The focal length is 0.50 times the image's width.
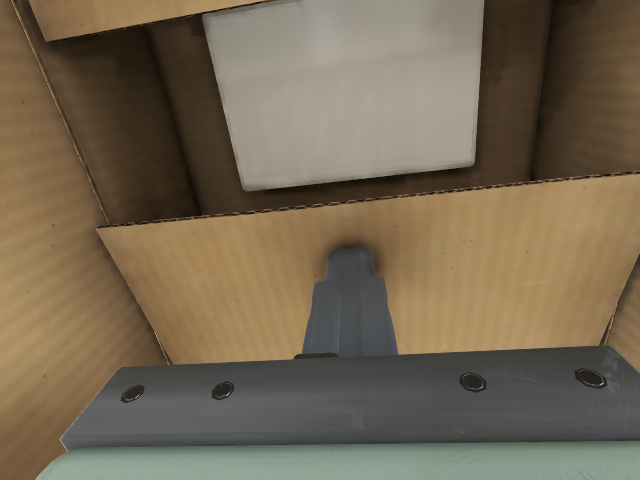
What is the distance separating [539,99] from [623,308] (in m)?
0.142

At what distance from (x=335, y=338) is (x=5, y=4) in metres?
0.182

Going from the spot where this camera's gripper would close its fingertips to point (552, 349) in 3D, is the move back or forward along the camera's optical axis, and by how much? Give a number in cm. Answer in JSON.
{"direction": "back", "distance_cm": 9.4}

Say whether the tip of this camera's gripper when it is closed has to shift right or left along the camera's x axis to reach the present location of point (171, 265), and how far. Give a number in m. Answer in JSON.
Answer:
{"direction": "left", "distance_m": 0.091}

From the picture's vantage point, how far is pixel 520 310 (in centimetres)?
17.4

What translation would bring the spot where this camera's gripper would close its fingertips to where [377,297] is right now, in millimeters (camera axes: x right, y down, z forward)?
(5, 7, -46)

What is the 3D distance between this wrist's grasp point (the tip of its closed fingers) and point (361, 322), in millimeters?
59

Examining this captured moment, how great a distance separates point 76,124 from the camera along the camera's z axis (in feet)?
0.533

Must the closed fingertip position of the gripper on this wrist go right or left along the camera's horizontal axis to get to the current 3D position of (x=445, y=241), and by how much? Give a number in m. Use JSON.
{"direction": "right", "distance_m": 0.043}

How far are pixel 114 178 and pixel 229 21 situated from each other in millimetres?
111

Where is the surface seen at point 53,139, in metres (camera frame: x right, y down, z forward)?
(-0.119, -0.045, 0.150)

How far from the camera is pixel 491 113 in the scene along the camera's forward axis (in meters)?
0.233

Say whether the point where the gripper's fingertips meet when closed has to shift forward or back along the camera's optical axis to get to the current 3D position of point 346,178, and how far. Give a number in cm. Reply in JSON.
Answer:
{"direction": "forward", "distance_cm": 6.6}

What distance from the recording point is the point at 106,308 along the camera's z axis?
0.567ft

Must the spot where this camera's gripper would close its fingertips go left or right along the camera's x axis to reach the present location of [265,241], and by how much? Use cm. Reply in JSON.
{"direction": "left", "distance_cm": 4.1}

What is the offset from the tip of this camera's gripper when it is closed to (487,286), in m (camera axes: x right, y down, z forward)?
(0.068, 0.010, 0.004)

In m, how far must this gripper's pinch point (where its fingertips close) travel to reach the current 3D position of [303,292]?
0.031

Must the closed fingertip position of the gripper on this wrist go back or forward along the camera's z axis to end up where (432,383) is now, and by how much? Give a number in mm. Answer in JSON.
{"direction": "back", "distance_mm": 97}

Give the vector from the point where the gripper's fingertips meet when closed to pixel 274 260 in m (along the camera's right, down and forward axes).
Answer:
(-0.038, -0.003, 0.003)

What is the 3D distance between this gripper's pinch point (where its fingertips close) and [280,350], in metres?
0.078
